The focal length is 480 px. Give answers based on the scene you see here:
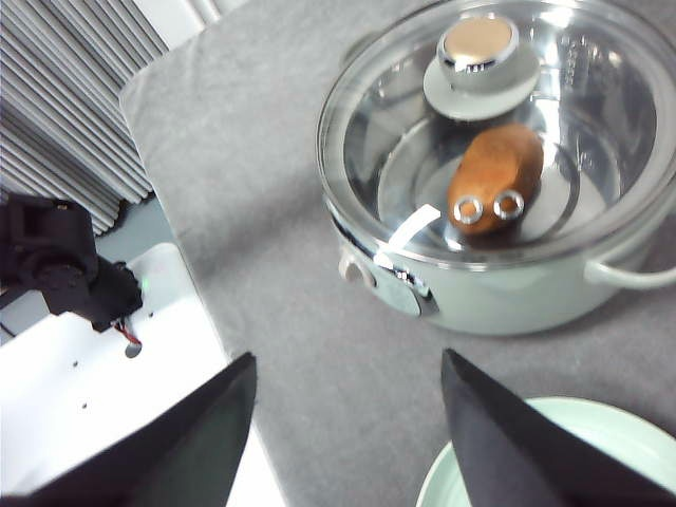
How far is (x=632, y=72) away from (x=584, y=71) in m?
0.041

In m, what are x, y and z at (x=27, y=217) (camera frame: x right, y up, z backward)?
(-0.258, 0.029, -0.389)

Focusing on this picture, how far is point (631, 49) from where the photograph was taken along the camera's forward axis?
32.4 centimetres

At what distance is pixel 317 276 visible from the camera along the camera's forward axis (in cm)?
46.3

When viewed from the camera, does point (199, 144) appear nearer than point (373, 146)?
No

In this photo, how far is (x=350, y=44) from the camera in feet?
1.983

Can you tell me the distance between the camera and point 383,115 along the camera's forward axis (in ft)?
1.355

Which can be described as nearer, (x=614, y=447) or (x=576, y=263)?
(x=576, y=263)

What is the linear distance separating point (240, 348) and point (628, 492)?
0.412m

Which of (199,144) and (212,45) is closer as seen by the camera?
(199,144)

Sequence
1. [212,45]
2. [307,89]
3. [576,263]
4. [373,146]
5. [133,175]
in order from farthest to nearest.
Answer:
[133,175] → [212,45] → [307,89] → [373,146] → [576,263]

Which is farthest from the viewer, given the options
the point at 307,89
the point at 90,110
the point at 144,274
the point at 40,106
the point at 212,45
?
the point at 90,110

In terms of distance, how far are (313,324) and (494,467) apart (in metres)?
0.357

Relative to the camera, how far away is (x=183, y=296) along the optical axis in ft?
1.642

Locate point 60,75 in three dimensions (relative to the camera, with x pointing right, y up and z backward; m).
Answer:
(-0.775, 0.479, -1.298)

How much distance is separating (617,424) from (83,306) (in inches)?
18.15

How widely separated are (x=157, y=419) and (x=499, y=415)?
64 mm

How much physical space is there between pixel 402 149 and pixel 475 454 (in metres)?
0.371

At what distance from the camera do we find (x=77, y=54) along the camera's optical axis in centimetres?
129.2

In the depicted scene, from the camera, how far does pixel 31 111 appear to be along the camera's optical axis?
1.303 metres

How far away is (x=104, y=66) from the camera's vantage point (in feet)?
4.435

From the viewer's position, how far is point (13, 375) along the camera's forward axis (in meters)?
0.517

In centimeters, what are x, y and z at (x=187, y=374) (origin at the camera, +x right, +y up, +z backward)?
(-15.2, -11.6, -45.5)
